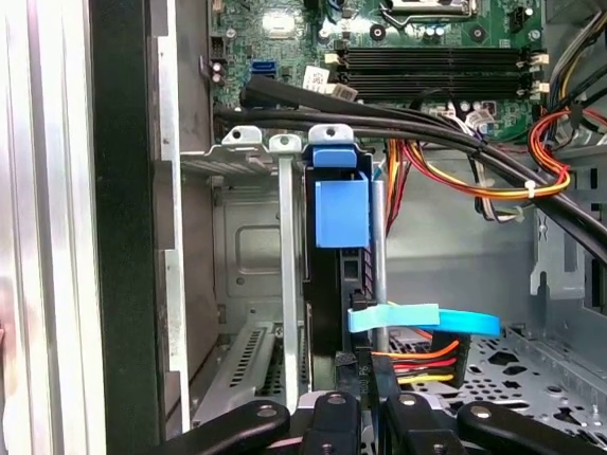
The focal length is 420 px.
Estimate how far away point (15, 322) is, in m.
0.307
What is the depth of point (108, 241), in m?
0.141
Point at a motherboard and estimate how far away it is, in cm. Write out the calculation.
Position in the image: (392, 25)
Endpoints: (211, 42), (540, 42)
Size in the image = 540 - 211 = 329 px
Physical size: about 24.2 cm
Depth = focal length * physical size / size in the image = 420 * 24.2 / 329 = 30.9 cm
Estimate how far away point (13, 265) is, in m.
0.306
